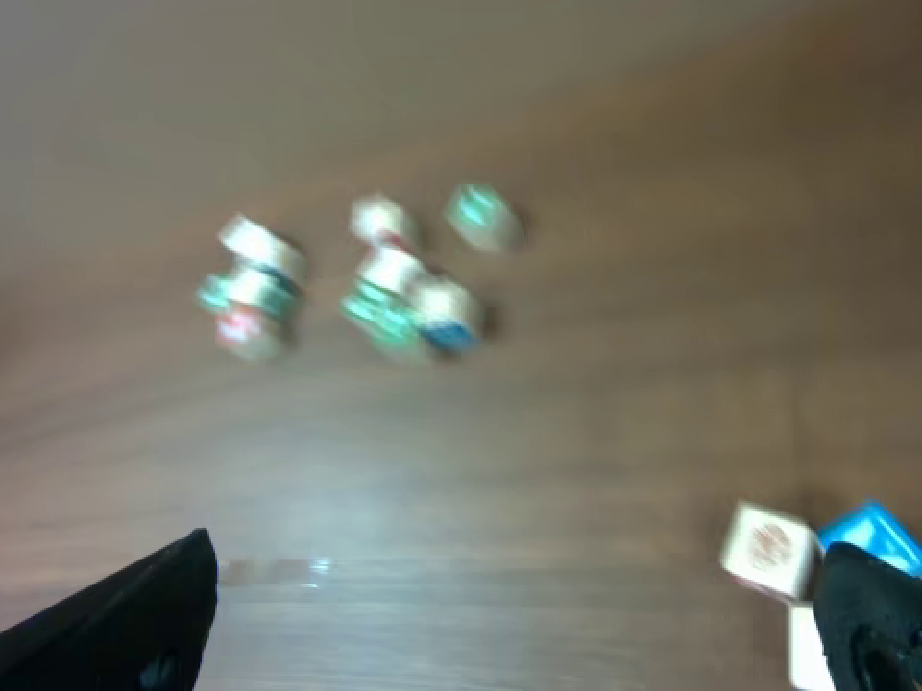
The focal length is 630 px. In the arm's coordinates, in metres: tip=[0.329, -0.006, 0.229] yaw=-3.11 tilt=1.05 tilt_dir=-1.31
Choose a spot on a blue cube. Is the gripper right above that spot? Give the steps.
Blue cube: at (871, 528)
Where the gripper would land: (707, 687)
Gap right in the picture ≈ 0.078 m
Gap up in the picture ≈ 0.055 m
Picture right, in the arm's axes = (cos(yaw), sin(yaw)) = (cos(-3.11), sin(-3.11)) = (-1.000, -0.032)
Picture up, in the arm's axes = (-sin(yaw), cos(yaw)) = (0.032, -1.000)
Move = gap right × picture right + gap up × picture up = 0.078 × (-1.000, -0.032) + 0.055 × (0.032, -1.000) = (-0.076, -0.057) m
Goal = tip + move = (0.329, -0.006) + (-0.076, -0.057) = (0.253, -0.063) m
Distance to move = √((-0.076)² + (-0.057)²) = 0.095 m
Lined up (within 0.02 m)? 0.095 ≥ 0.02, so no
